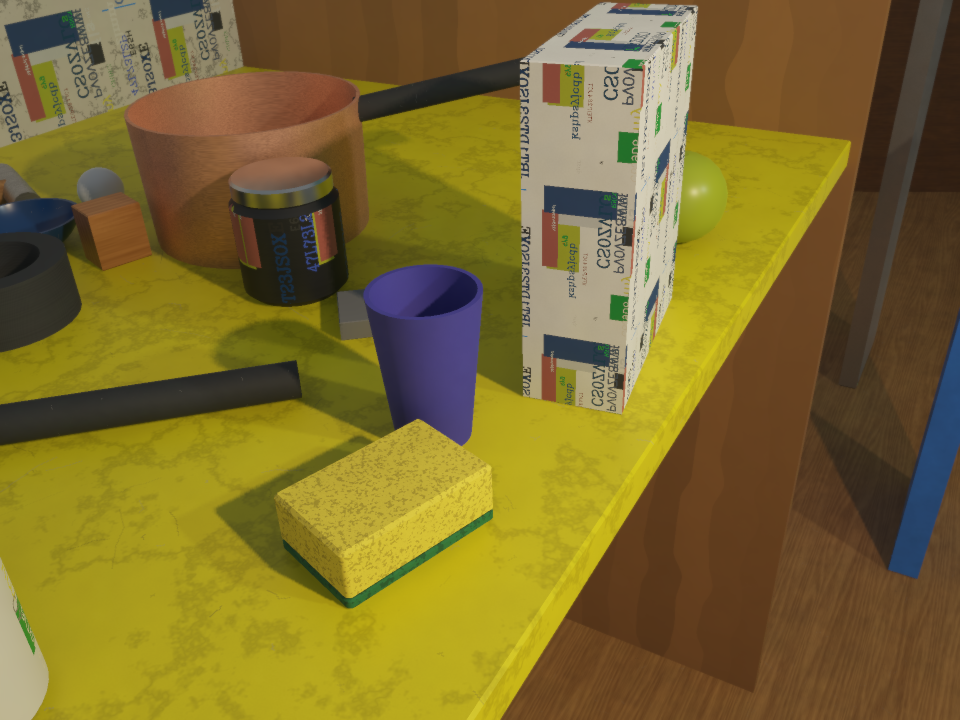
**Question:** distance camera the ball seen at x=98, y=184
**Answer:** Approx. 84.3cm

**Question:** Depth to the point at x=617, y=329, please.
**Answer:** Approx. 52.4cm

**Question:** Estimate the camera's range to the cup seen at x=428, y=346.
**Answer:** Approx. 47.8cm

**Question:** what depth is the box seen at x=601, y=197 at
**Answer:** Approx. 48.5cm

